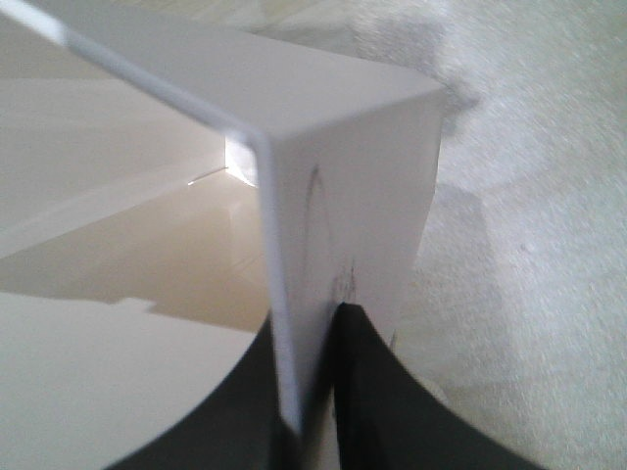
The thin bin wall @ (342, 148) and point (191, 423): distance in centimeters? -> approx 5.8 cm
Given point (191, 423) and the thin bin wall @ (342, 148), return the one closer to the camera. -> Point (191, 423) is the nearer one.
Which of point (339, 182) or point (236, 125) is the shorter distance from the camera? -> Point (236, 125), by the look of it.
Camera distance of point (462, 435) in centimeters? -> Maybe 6.6 cm.
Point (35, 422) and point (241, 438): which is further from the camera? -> It would be point (35, 422).
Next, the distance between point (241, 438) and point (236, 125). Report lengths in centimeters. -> About 4.3 cm, straight-line.
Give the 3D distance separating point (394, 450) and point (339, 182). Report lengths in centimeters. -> Roughly 5.5 cm.
